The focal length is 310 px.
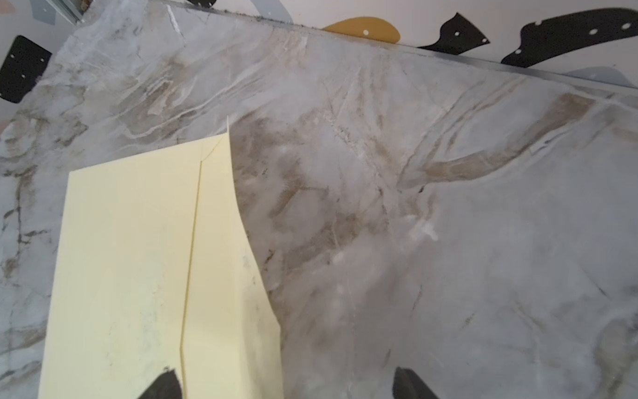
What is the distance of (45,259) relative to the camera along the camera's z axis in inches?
6.79

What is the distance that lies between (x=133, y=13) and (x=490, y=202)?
0.929 feet

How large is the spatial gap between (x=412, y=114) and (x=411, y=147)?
0.062 ft

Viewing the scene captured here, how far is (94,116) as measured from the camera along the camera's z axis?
0.21 meters

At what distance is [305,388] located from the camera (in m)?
0.13

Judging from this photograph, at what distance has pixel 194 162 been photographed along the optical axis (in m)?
0.18

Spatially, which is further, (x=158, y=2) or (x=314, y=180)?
(x=158, y=2)

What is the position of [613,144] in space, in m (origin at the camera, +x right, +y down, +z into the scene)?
(0.131, -0.023, 0.156)

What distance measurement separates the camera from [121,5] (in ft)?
0.82

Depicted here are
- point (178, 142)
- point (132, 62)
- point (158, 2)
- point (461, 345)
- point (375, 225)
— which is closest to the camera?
point (461, 345)

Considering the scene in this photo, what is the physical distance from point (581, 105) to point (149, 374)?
241 millimetres

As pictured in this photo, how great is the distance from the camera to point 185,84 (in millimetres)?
208

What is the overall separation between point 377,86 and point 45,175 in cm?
22.5

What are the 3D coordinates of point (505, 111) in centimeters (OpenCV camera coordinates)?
(9.3, -4.1, 17.0)

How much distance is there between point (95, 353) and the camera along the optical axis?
14.7cm

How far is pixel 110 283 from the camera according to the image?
159 mm

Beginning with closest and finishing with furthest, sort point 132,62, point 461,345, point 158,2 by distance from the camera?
1. point 461,345
2. point 132,62
3. point 158,2

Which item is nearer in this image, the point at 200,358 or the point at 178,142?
the point at 200,358

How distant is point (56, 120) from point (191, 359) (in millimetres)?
196

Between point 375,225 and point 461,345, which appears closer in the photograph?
point 461,345

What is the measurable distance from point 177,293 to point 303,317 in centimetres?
6.6

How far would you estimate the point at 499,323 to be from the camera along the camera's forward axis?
0.440 ft

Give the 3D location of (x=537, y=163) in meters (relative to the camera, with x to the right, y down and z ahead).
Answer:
(0.100, -0.015, 0.157)
